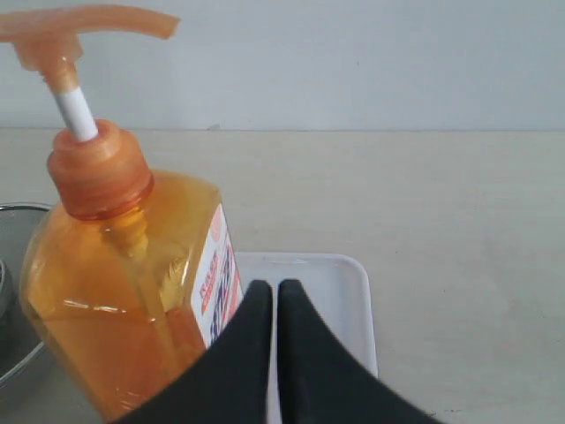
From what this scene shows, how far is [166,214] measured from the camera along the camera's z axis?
0.638 feet

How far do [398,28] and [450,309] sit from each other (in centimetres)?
34.7

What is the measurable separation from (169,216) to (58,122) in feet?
2.092

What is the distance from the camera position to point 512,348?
14.24 inches

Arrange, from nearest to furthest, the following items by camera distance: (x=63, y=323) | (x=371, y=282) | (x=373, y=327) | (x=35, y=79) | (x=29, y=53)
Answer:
(x=29, y=53)
(x=63, y=323)
(x=373, y=327)
(x=371, y=282)
(x=35, y=79)

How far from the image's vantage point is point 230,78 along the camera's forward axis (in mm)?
630

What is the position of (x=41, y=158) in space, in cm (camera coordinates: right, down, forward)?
(-36.7, -5.5, 67.4)

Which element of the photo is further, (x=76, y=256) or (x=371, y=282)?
(x=371, y=282)

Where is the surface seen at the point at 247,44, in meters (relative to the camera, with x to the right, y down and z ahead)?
(-0.045, -0.203, 0.592)

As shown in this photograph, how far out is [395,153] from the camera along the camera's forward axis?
23.75 inches

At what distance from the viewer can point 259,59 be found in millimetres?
605

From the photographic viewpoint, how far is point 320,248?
47.1 centimetres

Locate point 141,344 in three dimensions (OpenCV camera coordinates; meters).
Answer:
(-0.060, 0.064, 0.188)

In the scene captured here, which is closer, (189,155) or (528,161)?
(528,161)

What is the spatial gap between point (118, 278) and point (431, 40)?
1.663 feet

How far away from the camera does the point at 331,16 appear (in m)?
0.551

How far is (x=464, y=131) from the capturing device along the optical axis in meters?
0.631

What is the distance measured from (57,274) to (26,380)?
263mm

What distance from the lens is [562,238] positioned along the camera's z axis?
17.79 inches

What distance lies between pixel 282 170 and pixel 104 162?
0.432 metres

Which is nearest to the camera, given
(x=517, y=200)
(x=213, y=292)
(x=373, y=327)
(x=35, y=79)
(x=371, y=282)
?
(x=213, y=292)

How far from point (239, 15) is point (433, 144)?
0.316 meters

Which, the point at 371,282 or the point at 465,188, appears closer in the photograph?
the point at 371,282
